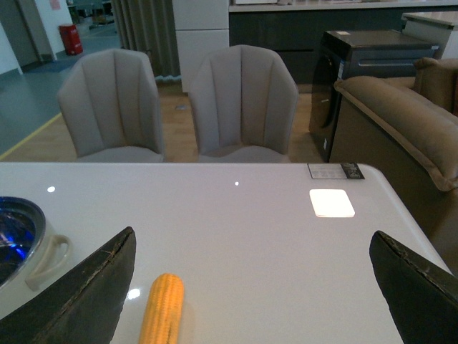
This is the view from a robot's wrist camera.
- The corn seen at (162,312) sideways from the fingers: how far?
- 9.6 centimeters left
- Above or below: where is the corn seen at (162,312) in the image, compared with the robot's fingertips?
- below
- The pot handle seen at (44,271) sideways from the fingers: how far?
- 23.8 centimeters left
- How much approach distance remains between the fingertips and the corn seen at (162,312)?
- 15.7 centimeters
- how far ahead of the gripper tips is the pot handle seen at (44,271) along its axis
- 16.7 centimeters
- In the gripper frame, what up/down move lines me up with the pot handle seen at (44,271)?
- 20.9 centimeters down
